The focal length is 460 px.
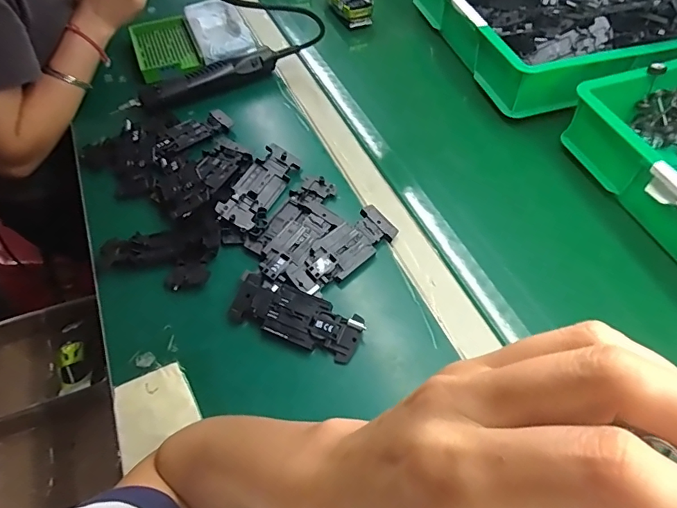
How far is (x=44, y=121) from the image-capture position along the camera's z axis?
611 millimetres

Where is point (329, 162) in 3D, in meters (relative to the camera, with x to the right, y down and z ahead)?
(-0.012, -0.113, 0.572)

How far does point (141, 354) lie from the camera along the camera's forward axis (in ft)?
1.43

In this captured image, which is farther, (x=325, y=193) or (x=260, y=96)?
(x=260, y=96)

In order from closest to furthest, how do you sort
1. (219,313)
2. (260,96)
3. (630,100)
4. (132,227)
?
(219,313), (132,227), (630,100), (260,96)

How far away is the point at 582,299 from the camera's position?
1.822 feet

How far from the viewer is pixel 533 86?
0.59 metres

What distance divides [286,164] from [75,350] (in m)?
0.41

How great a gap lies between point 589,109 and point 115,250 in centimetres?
56.0

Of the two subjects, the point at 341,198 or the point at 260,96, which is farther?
the point at 260,96

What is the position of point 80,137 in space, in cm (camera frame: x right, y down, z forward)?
(-33.3, -15.0, 60.8)

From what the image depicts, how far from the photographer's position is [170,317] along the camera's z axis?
18.03 inches

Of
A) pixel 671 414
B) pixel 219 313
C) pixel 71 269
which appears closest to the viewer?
pixel 671 414

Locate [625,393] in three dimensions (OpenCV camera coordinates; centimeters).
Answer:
(6.1, 3.0, 9.8)

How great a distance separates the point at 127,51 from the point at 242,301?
18.97 inches

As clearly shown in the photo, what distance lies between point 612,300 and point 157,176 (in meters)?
0.56

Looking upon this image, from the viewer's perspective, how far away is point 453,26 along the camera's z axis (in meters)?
0.71

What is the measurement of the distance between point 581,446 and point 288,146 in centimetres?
53.4

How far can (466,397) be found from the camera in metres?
0.12

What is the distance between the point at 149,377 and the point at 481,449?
0.39 meters

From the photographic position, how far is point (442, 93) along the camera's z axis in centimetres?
73.8

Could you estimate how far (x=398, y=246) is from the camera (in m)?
0.51

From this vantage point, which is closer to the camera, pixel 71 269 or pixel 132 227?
pixel 132 227
